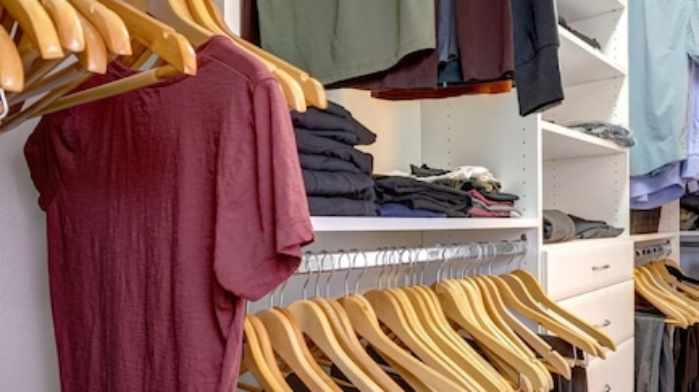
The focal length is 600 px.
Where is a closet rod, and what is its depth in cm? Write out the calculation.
Position in the image: (406, 255)
Opposite edges: (301, 263), (525, 247)
Apparent size = √((525 − 301)² + (263 − 247)²) = 225 px
Real size ≈ 51.0 cm
Depth = focal length × real size / apparent size = 600 × 51.0 / 225 = 136.0 cm
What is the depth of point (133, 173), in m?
0.978
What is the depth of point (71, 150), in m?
1.021
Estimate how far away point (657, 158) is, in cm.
229.2
